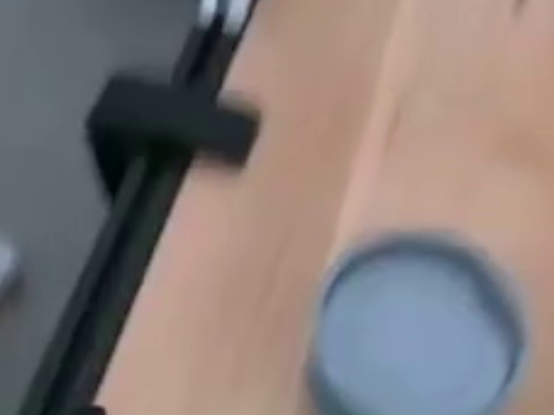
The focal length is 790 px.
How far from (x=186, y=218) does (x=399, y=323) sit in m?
0.091

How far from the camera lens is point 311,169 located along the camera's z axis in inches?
11.75

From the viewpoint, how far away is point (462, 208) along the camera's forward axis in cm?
29.1

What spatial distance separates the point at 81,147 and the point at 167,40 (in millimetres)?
277

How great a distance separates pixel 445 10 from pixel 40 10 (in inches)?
51.17

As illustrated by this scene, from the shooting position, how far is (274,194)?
292mm

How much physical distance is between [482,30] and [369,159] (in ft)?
0.281

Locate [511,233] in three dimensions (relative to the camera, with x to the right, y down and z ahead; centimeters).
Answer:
(8.5, 1.0, 28.6)

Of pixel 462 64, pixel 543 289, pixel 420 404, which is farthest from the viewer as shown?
pixel 462 64

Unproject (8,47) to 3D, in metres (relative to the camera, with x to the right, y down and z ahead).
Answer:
(-0.475, -0.279, 1.458)

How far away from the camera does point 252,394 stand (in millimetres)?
250

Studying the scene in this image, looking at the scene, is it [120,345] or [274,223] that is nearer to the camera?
[120,345]

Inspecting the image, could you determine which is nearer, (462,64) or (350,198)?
(350,198)

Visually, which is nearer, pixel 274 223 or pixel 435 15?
pixel 274 223

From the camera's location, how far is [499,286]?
9.26 inches

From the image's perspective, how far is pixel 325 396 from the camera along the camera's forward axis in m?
0.231

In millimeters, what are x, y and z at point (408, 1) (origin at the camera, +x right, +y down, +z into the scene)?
(56, -87, 349)

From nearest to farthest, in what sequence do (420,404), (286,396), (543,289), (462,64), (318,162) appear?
(420,404) < (286,396) < (543,289) < (318,162) < (462,64)

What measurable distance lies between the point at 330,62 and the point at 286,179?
0.060m

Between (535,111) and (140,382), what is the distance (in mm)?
186

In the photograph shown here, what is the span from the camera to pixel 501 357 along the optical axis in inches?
8.96

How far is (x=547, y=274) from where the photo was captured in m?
0.276

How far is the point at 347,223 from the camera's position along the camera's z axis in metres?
0.286
